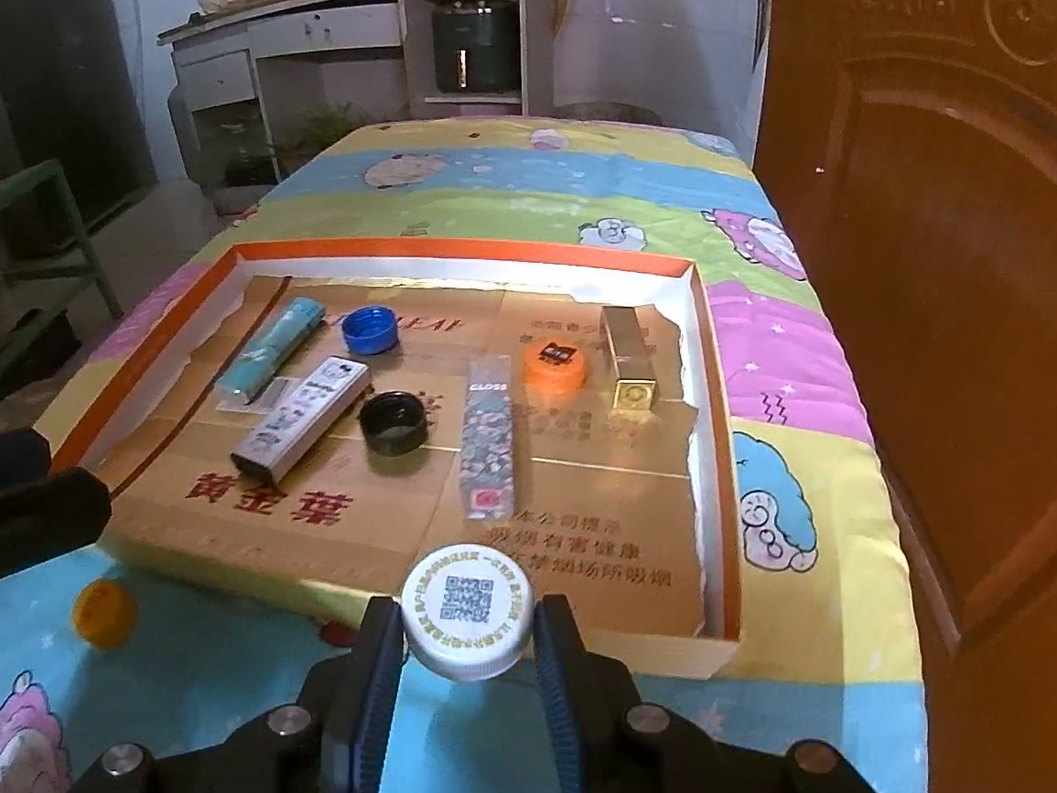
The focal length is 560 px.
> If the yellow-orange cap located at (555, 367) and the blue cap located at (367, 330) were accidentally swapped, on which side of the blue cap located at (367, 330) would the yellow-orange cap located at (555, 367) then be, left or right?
Left
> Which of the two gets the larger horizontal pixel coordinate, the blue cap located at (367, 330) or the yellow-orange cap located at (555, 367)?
The yellow-orange cap
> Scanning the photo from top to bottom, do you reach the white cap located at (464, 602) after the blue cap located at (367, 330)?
Yes
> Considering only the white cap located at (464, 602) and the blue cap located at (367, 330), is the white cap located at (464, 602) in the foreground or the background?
The foreground
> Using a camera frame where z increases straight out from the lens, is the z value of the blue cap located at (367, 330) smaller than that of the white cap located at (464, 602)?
No
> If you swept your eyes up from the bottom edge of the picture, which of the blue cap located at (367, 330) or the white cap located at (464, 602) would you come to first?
The white cap
